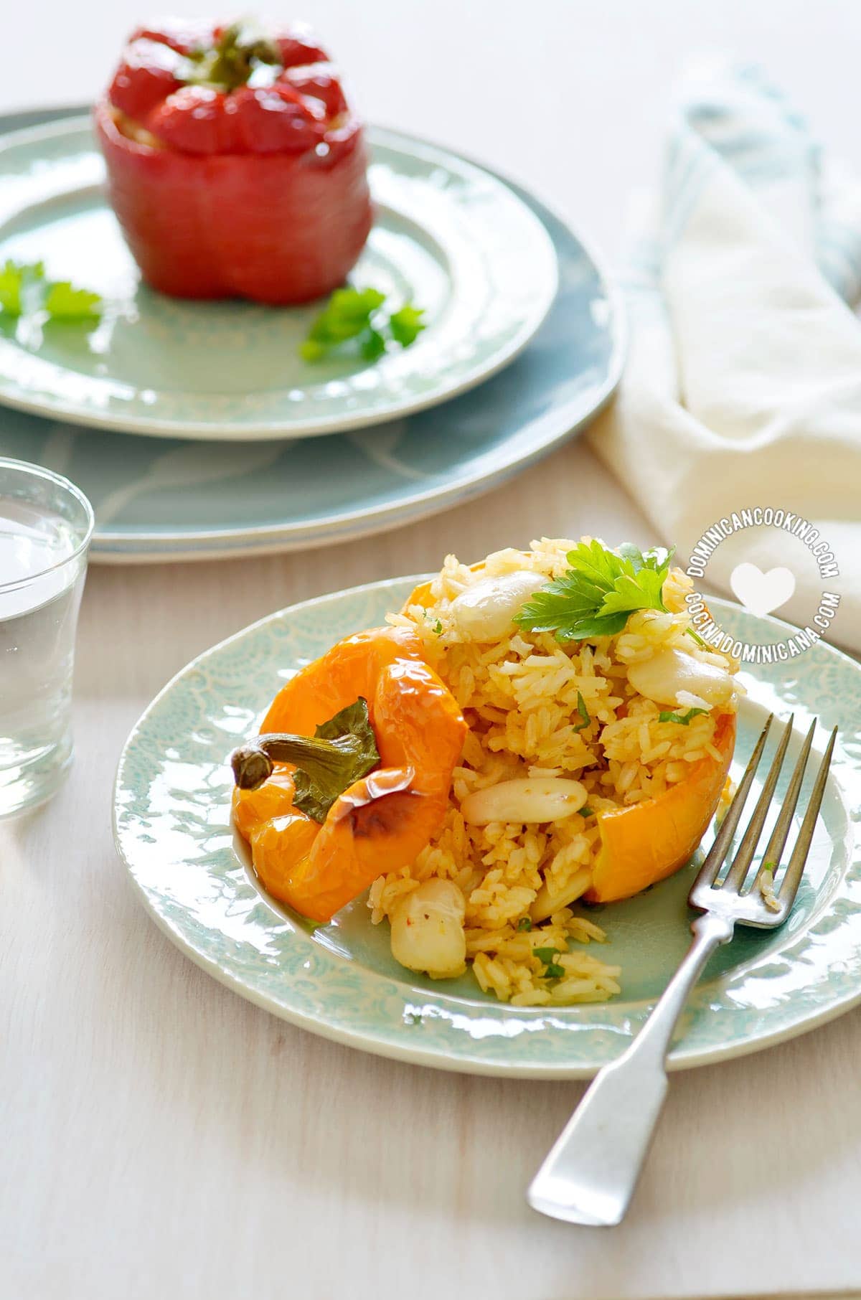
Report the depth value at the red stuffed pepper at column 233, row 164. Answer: About 76.0 cm
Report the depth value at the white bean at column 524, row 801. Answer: About 54.4 cm
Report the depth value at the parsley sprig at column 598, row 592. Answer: About 55.1 cm
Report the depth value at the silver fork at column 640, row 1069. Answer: About 48.5 cm
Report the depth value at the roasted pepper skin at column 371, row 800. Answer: About 52.1 cm
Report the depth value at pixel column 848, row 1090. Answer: About 51.7 cm
